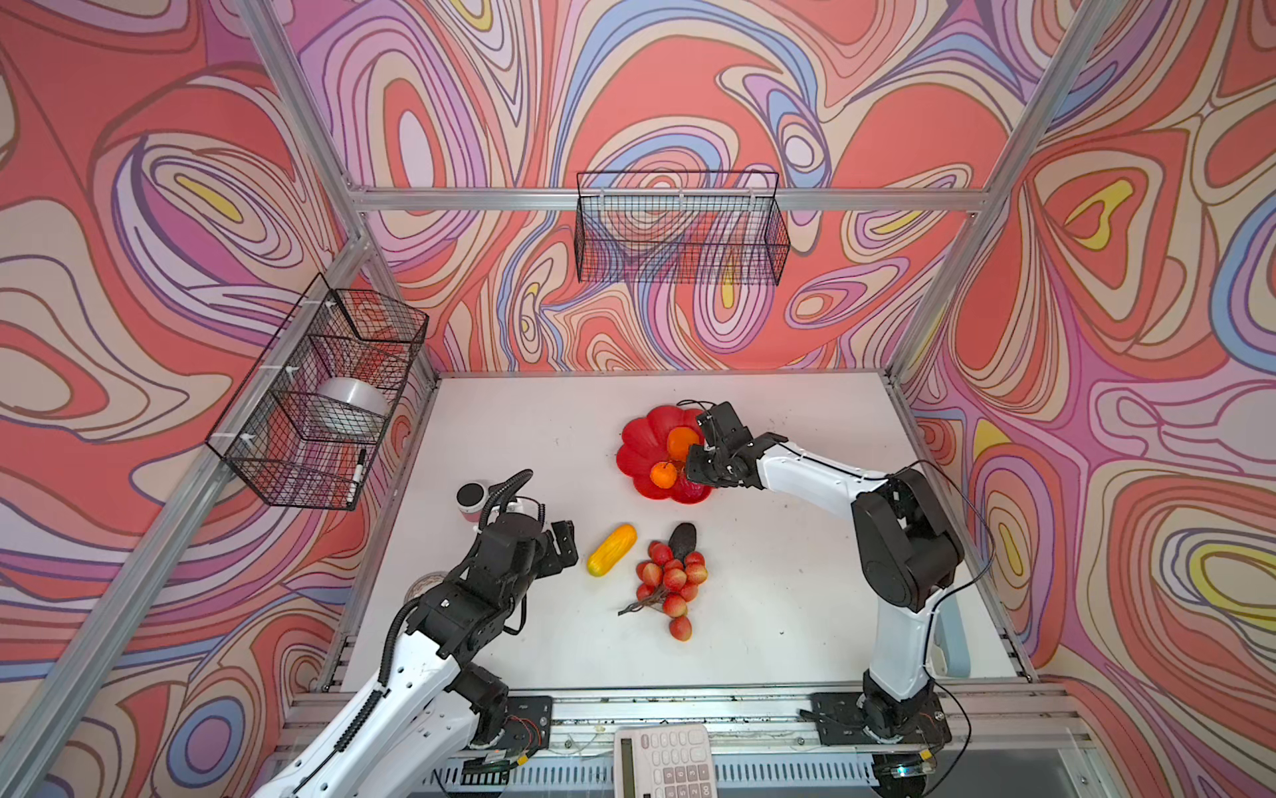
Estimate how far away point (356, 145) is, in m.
0.858
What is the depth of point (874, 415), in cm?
116.1
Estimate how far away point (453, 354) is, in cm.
123.7
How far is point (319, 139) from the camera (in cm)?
82.3
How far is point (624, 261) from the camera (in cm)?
104.9
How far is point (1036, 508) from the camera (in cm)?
82.8
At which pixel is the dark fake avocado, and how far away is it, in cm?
(682, 538), 90.9 cm
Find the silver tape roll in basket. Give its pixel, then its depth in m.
(345, 407), 0.712 m
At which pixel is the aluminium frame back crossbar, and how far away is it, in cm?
(362, 201), 90.8 cm
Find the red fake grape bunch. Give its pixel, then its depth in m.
(665, 582), 0.809 m
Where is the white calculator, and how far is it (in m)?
(668, 756), 0.701 m
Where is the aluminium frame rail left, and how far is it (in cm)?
(355, 263), 89.8 cm
